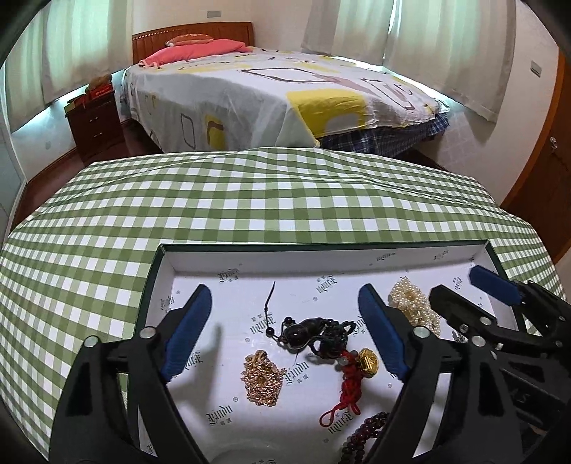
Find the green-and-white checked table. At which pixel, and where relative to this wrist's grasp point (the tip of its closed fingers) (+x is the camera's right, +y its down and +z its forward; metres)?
(268, 207), offset (-0.018, -0.059, 0.095)

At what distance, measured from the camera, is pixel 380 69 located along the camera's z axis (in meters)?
1.195

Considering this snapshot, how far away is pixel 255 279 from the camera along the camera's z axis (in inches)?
6.60

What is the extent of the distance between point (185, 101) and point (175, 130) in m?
0.174

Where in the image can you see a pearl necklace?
[414,303]

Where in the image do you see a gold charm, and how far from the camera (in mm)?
(369, 363), 123 mm

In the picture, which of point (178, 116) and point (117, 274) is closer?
point (117, 274)

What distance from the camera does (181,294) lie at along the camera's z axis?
0.152 metres

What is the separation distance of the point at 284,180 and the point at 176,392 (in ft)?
0.783

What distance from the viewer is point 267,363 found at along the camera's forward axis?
4.71 inches

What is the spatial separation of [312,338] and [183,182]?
0.728ft

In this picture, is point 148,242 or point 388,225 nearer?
point 148,242

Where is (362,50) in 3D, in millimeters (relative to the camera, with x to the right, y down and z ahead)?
(567, -1332, 1141)

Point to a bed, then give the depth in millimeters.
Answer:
[285,93], 314 millimeters

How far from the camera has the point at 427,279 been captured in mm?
177

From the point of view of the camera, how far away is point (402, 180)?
328 mm

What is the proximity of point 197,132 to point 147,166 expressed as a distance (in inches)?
10.98

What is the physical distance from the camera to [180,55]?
1.142 m

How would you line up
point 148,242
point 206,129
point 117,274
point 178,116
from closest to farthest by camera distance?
1. point 117,274
2. point 148,242
3. point 206,129
4. point 178,116

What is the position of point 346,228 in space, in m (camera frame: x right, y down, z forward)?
(0.060, -0.002, 0.213)

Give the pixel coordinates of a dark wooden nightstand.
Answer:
(95,121)

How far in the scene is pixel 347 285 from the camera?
17.0 centimetres
